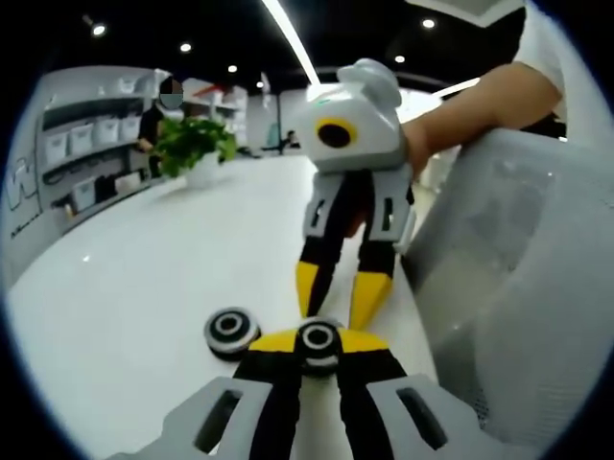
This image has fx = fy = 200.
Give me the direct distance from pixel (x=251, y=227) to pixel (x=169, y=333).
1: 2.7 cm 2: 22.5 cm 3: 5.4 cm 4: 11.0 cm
2
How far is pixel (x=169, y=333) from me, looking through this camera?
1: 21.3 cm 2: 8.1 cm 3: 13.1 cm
3
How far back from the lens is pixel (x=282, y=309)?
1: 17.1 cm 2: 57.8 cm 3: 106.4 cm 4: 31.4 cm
1
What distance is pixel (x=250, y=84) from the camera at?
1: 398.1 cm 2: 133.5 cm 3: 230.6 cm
1
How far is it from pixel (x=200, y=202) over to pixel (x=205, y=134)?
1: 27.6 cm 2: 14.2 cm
1
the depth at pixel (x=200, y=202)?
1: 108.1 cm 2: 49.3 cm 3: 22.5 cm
2
